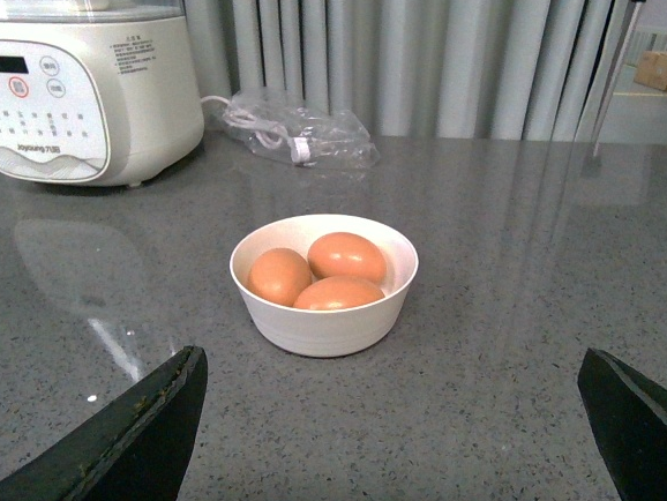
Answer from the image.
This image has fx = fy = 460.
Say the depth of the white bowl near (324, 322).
252 millimeters
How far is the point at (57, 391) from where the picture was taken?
260 millimeters
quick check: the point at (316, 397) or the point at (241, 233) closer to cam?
The point at (316, 397)
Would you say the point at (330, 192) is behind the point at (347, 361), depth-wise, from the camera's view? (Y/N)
Y
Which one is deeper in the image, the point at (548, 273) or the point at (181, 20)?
The point at (181, 20)
